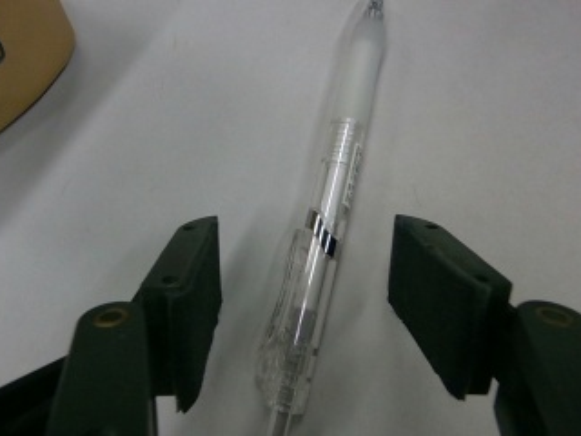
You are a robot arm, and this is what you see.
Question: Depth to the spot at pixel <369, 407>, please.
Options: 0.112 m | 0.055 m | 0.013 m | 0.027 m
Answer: 0.112 m

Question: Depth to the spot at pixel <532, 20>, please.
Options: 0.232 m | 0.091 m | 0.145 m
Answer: 0.145 m

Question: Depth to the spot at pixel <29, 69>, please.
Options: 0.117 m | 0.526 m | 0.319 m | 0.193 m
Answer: 0.117 m

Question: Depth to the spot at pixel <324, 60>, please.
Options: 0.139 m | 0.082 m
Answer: 0.139 m

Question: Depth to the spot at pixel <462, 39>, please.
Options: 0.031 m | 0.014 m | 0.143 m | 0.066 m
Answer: 0.143 m

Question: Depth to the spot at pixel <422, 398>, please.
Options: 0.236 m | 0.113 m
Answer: 0.113 m

